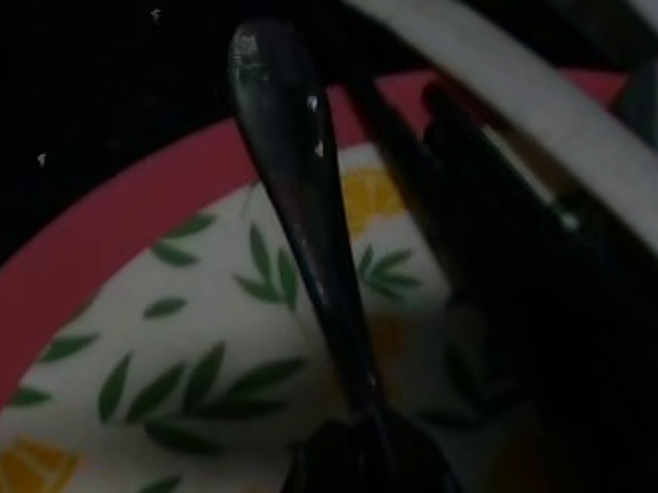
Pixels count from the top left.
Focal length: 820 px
**How far into the scene is the spot at (540, 177), counting from the camera in centimeters? Number only.**
15.6

**Where along the depth axis is the spot at (432, 397), counting from the camera in centimeters? Number only.**
13.5

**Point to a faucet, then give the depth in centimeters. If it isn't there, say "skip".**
skip

